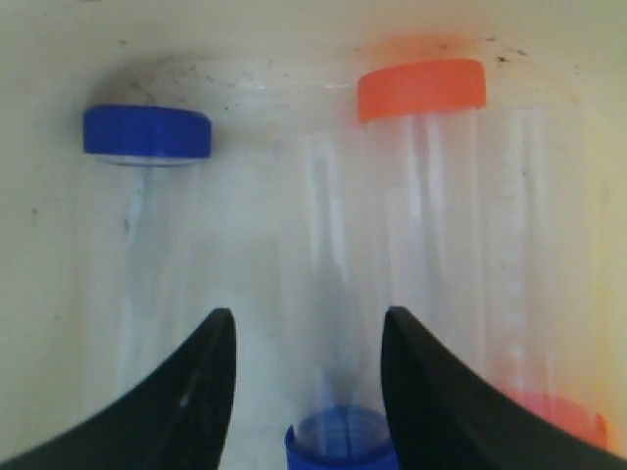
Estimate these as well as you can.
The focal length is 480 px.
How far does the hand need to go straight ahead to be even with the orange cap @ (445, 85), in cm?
3.3 cm
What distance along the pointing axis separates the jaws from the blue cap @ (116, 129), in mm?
21 mm
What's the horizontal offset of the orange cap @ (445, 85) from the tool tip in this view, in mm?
right by 37 mm
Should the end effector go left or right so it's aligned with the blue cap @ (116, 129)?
left
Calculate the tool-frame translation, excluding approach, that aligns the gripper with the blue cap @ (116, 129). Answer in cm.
left by 4.9 cm and up by 4.9 cm
